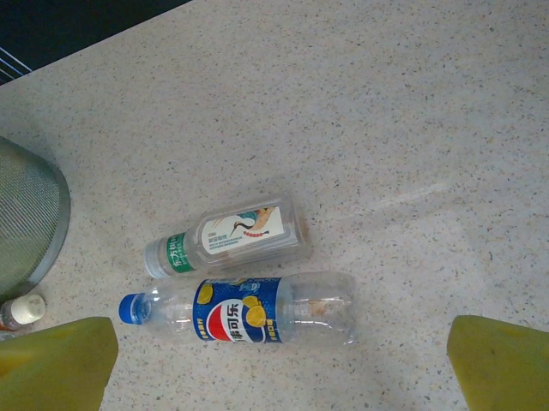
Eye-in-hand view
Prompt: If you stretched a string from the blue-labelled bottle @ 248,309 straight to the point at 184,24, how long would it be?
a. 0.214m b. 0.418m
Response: b

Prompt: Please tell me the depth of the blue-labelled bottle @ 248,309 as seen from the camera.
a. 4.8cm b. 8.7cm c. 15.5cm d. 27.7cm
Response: d

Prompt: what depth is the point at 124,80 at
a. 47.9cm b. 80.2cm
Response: a

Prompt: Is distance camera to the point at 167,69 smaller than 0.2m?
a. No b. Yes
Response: a

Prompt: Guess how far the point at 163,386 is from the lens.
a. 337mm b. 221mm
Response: a

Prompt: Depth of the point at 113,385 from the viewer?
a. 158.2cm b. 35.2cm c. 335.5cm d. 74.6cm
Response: b

